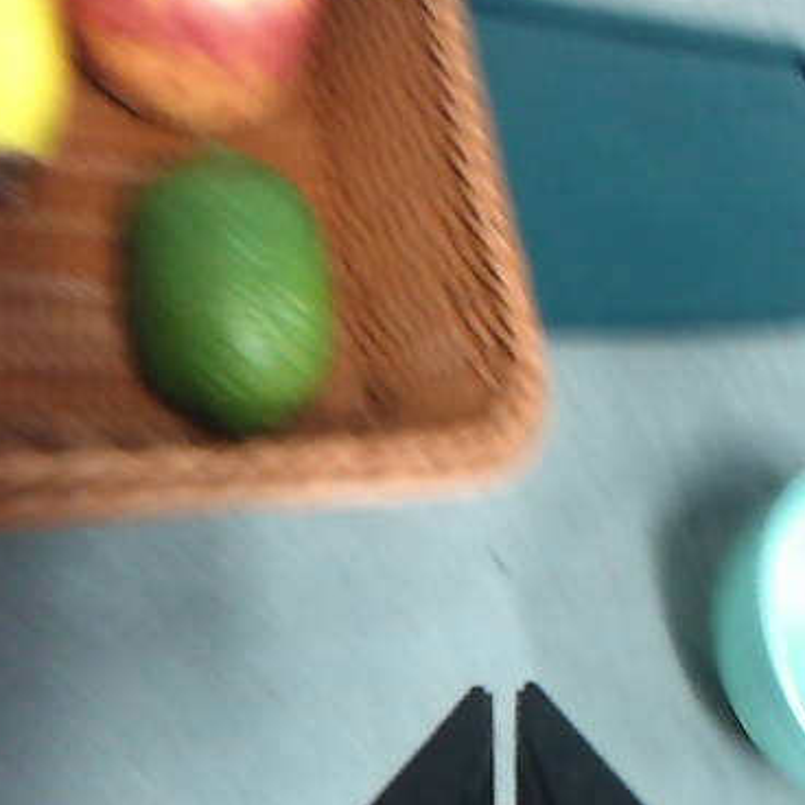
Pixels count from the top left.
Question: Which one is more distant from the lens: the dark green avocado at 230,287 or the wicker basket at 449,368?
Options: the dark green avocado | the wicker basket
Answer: the wicker basket

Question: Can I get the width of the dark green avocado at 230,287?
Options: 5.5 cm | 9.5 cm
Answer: 5.5 cm

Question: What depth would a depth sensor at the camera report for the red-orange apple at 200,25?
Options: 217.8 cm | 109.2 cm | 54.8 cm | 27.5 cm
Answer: 27.5 cm

